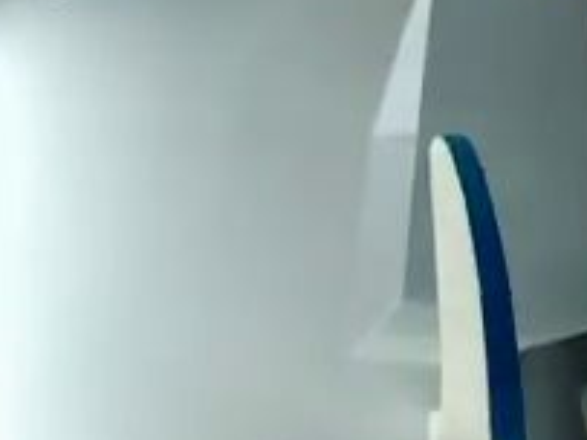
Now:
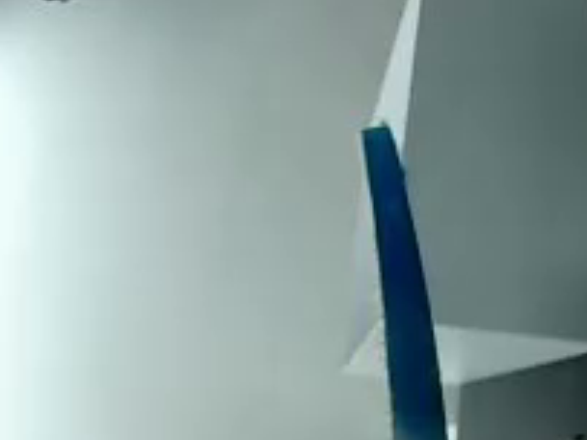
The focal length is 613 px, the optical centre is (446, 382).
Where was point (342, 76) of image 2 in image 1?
[343, 68]
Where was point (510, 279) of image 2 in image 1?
[517, 263]
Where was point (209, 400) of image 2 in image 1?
[214, 389]
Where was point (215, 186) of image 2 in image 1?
[218, 178]
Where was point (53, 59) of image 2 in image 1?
[56, 53]
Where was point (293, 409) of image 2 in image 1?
[297, 397]
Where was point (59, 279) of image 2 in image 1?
[63, 271]
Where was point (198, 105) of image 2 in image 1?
[200, 98]
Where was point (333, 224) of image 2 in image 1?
[335, 214]
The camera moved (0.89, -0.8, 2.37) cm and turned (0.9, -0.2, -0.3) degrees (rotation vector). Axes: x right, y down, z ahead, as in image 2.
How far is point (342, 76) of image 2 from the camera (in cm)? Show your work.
In image 1: (343, 68)
Lens distortion: too large to triangulate
Estimated depth ≈ 158.4 cm
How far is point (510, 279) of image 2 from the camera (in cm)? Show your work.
In image 1: (517, 263)
Lens distortion: small
Corrected for the turn = (517, 263) rotated by (-0.9, 0.2, 0.3) degrees = (520, 273)
Disparity in x = 520 − 510 = 10 px
Pixels from centre = 520 − 446 = 74 px
Depth = (focal length × move right − pixels from centre × move ahead) / disparity = (613 × 0.89 − 74 × 2.37) / 10 = (545.57 − 175.38) / 10 = 370.19 / 10 = 37.0 cm
